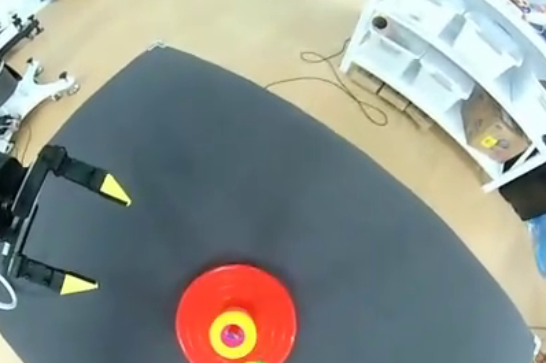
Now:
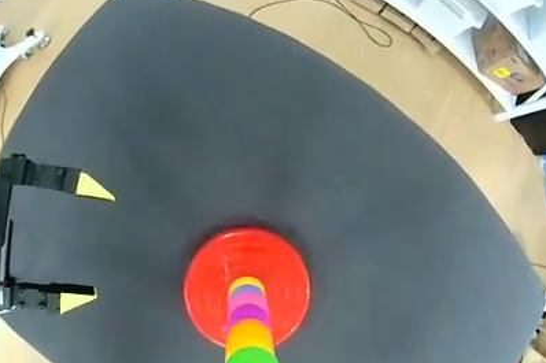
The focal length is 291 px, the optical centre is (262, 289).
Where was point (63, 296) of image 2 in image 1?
[68, 278]
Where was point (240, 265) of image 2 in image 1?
[231, 299]
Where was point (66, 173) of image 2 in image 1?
[95, 171]
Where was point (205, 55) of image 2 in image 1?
[219, 111]
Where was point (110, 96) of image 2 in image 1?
[134, 136]
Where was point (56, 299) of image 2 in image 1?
[61, 279]
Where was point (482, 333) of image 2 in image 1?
out of view
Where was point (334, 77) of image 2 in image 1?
[327, 138]
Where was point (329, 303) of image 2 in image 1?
[315, 343]
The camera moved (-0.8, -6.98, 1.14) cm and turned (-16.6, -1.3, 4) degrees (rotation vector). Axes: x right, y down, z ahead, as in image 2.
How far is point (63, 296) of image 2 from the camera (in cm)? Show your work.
Match in image 1: (68, 278)
Lens distortion: too large to triangulate
Estimated depth ≈ 21.1 cm
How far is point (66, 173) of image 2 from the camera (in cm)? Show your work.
Match in image 1: (95, 171)
Lens distortion: too large to triangulate
Estimated depth ≈ 18.0 cm
